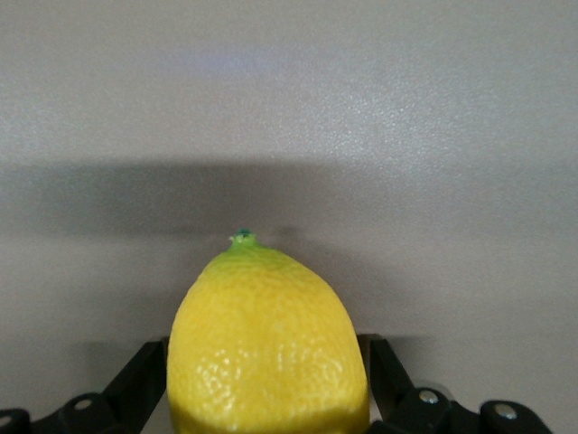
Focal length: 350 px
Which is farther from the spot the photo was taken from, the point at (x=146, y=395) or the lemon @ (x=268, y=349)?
the point at (x=146, y=395)
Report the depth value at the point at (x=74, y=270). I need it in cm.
roughly 14.0 cm
